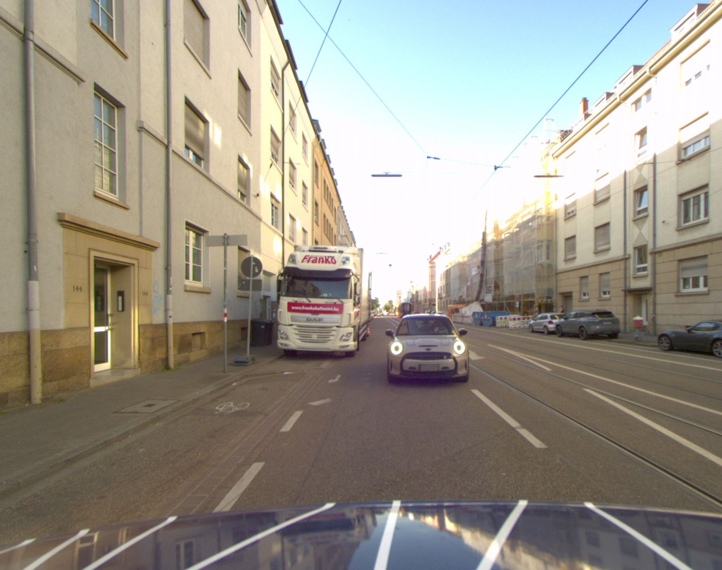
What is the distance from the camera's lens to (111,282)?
8.35 meters

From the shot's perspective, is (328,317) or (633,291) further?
(633,291)

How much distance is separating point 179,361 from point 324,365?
382 centimetres

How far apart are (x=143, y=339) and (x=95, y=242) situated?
2334mm

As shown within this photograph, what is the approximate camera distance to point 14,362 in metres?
5.80

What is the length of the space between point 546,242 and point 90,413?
3119cm

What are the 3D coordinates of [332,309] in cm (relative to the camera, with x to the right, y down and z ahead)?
(-79, 79, 1160)

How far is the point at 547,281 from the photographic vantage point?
29611 millimetres

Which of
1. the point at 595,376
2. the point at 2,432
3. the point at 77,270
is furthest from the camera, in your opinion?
the point at 595,376

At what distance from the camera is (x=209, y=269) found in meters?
12.1

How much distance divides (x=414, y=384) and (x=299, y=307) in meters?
5.61

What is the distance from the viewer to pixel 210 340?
1188 centimetres

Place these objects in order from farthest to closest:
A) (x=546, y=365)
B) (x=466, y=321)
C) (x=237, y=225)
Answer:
(x=466, y=321) → (x=237, y=225) → (x=546, y=365)

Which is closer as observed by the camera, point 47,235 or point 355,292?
point 47,235

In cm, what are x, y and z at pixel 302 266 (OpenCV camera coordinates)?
(-171, -52, 1195)

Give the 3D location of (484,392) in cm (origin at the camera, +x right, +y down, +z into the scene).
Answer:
(249, 214, 708)

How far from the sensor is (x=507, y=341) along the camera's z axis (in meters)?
18.4

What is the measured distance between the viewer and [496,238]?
147 feet

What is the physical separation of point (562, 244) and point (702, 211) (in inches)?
515

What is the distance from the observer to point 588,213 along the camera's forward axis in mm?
25430

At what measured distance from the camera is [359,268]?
13641 millimetres

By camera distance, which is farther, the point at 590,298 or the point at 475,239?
the point at 475,239

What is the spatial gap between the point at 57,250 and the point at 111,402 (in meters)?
2.63
